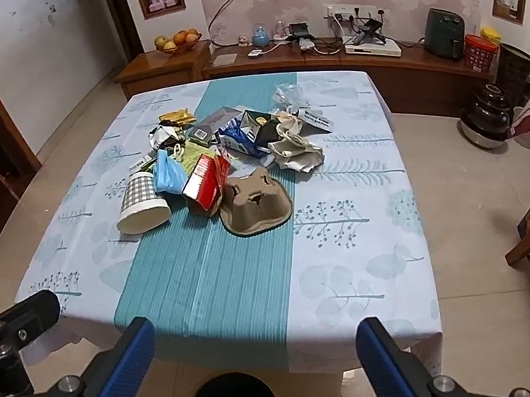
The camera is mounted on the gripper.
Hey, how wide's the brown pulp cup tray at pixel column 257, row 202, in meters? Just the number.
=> 0.107
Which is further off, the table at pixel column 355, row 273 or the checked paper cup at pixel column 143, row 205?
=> checked paper cup
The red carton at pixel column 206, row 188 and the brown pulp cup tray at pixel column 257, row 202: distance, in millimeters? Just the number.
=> 79
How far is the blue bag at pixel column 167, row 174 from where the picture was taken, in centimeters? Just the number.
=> 46.2
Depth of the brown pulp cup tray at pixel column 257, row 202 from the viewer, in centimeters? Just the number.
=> 42.6
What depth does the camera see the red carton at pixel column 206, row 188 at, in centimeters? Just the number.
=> 44.0
